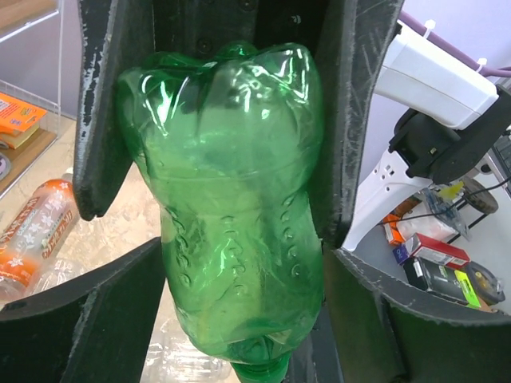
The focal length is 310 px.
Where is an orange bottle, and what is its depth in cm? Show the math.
Pixel: (36, 234)
Edges: (15, 219), (56, 250)
Size in pixels = sqrt((56 - 15)^2 + (250 - 219)^2) = 51 px
Real size: about 6.6 cm
Distance from the camera = focal length * real size / size in pixels = 310 * 6.6 / 51 = 40.1 cm
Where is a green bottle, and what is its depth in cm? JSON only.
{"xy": [222, 132], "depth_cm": 7.3}
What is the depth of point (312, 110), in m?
0.085
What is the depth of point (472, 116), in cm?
34.0
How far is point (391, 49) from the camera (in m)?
0.278
